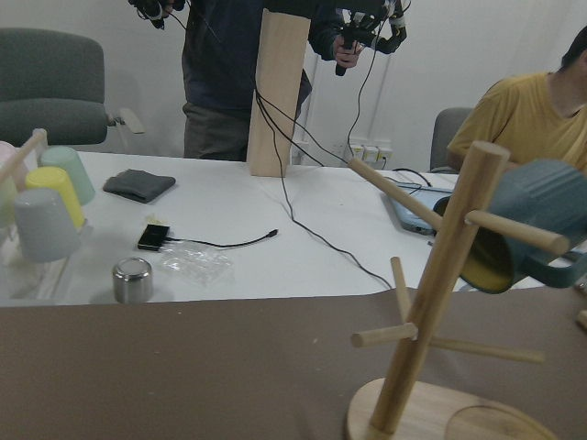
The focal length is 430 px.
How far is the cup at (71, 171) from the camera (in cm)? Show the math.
Actual span ~ 10.4 cm
Edge pixels: (49, 149), (94, 193)
Span in pixels = sqrt((94 - 49)**2 + (193 - 149)**2) = 63 px
Distance = focal length * actual span / span in pixels = 430 * 10.4 / 63 = 71.0 cm
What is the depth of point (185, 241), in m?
0.813
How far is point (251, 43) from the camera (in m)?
1.260
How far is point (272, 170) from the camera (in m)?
1.133
